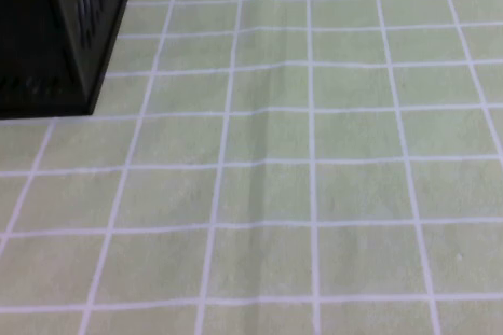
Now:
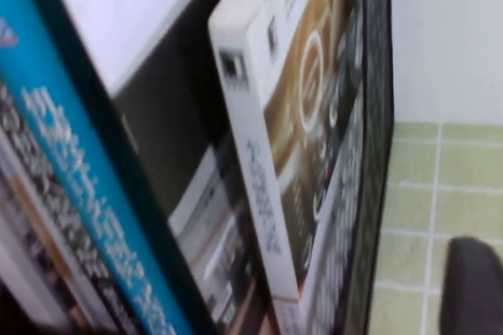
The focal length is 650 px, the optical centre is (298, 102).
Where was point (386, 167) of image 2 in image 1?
out of view
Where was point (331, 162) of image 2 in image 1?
out of view
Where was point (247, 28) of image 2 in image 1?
out of view
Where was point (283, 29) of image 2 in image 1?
out of view
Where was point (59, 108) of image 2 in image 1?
out of view
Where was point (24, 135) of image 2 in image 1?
out of view
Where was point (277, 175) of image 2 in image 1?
out of view
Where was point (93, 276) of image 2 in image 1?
out of view
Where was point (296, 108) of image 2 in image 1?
out of view
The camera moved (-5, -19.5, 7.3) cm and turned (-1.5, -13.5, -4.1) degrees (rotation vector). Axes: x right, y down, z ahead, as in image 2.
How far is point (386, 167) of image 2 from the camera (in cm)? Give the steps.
In image 1: out of view, so can't triangulate
Depth ≈ 45.9 cm
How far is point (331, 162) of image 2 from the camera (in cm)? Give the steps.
In image 1: out of view, so can't triangulate
Depth ≈ 31.2 cm
